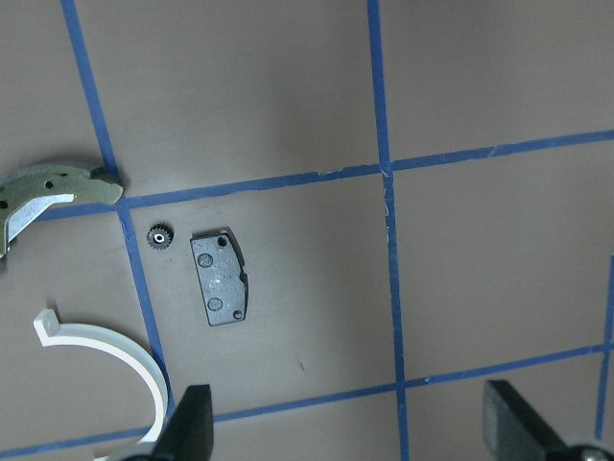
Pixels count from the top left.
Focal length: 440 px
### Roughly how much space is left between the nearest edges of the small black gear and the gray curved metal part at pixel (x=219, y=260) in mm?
around 16 millimetres

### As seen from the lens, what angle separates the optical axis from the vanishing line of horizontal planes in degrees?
around 73°

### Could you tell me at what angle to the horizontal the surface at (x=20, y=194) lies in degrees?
around 26°

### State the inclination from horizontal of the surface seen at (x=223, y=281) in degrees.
around 1°

